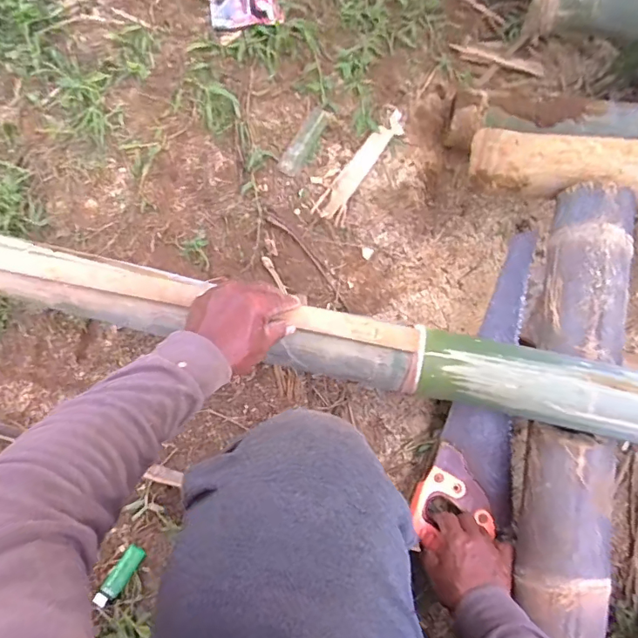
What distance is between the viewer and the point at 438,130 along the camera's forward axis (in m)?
0.898

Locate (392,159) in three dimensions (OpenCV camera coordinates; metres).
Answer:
(0.125, -0.270, 0.873)

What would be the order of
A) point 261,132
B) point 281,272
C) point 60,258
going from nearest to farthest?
point 60,258 < point 281,272 < point 261,132

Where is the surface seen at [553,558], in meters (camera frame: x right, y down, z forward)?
(0.264, 0.270, 0.534)

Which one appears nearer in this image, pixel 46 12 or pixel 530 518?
pixel 530 518

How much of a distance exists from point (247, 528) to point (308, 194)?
2.154 ft

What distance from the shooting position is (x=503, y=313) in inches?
26.76

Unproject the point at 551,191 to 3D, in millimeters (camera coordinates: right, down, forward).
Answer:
(320, -173, 707)

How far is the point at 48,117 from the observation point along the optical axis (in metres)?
0.870

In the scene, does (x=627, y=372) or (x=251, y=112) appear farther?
(x=251, y=112)

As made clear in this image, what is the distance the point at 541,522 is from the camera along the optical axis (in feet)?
1.840

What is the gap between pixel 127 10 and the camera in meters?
0.965

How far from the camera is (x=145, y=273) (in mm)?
601

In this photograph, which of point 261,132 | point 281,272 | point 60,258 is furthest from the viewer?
point 261,132

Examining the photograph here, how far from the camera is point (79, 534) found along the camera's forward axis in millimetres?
277

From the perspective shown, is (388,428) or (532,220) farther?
(532,220)

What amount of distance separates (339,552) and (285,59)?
35.05 inches

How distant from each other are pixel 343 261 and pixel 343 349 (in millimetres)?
279

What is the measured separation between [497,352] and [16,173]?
31.44 inches

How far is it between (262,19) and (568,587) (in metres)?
1.008

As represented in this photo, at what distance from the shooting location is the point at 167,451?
2.230ft

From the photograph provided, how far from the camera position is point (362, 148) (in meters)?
0.874

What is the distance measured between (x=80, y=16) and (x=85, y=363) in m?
0.661
